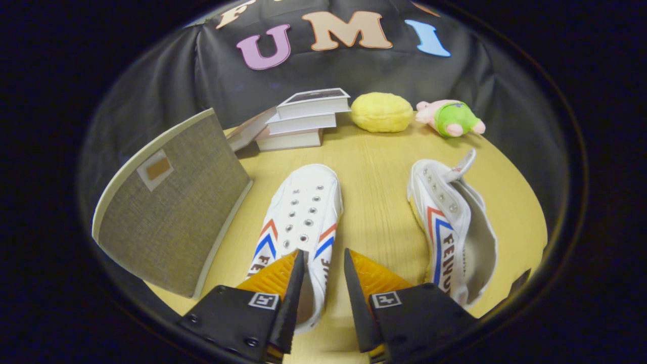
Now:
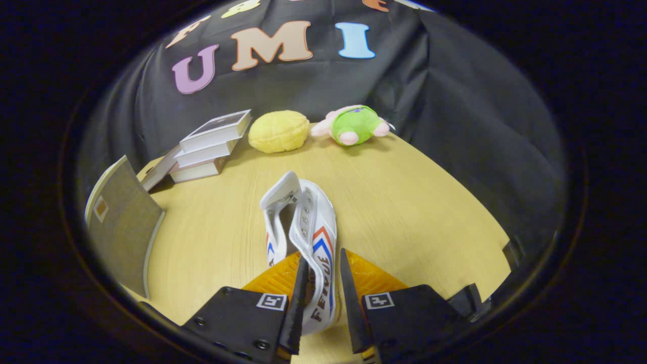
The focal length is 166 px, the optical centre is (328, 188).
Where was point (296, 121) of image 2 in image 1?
[405, 105]
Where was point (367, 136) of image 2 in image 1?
[466, 131]
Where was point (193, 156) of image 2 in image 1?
[289, 124]
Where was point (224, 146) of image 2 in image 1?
[329, 117]
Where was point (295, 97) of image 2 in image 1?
[380, 83]
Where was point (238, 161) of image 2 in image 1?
[338, 136]
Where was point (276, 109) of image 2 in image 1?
[360, 92]
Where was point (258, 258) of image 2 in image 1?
[398, 238]
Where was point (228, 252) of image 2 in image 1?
[358, 231]
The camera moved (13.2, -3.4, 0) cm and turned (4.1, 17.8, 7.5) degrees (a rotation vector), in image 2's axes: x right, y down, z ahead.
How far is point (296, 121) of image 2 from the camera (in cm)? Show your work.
Same point in image 1: (405, 105)
Lens distortion: too large to triangulate
Depth by eye ≈ 40.1 cm
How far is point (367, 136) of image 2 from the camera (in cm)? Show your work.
Same point in image 1: (466, 131)
Lens distortion: too large to triangulate
Depth by eye ≈ 41.1 cm
